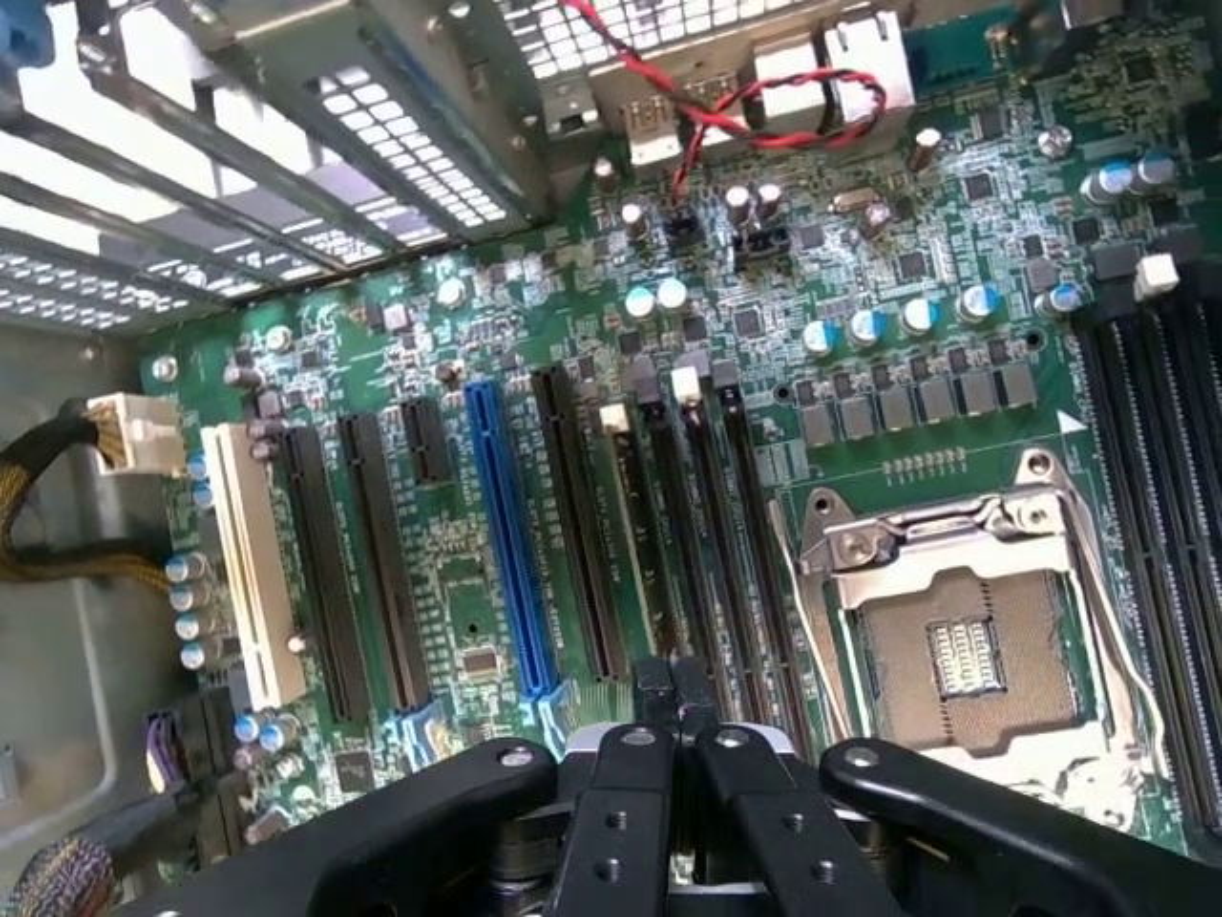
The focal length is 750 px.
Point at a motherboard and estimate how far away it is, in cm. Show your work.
Pixel: (774, 428)
Edge pixels: (185, 424), (1107, 431)
Apparent span = sqrt((1107 - 185)**2 + (431 - 424)**2) = 922 px
Real span ~ 26.9 cm
Depth = focal length * real span / apparent span = 750 * 26.9 / 922 = 21.9 cm
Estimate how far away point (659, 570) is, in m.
0.21
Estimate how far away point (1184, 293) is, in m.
0.18
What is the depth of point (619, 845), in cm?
7.9
